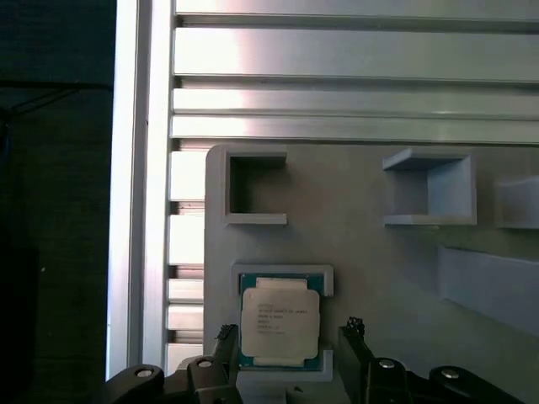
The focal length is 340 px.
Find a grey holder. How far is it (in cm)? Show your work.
Position in the image: (433, 183)
Opposite edges: (390, 186), (475, 186)
Apparent size = 475 - 390 = 85 px
Real size ≈ 4.9 cm
Depth = focal length × real size / apparent size = 340 × 4.9 / 85 = 19.6 cm
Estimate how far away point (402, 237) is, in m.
0.201
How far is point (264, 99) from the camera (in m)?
0.211
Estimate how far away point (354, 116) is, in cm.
21.1
